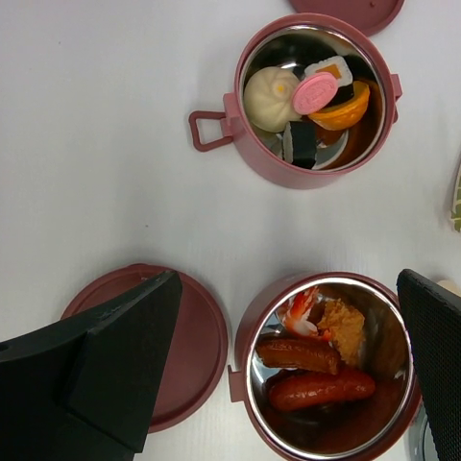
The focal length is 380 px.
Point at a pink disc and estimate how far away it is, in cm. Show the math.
Pixel: (318, 88)
Endpoints: (296, 111), (332, 74)
Apparent size = sqrt((332 - 296)^2 + (111 - 74)^2) = 52 px
Actual size ≈ 4.4 cm
Distance from the camera = focal length * actual size / apparent size = 380 * 4.4 / 52 = 32.2 cm
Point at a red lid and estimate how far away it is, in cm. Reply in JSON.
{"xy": [198, 350], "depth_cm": 34.3}
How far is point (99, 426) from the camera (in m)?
0.089
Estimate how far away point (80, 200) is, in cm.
33.3
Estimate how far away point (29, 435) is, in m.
0.067
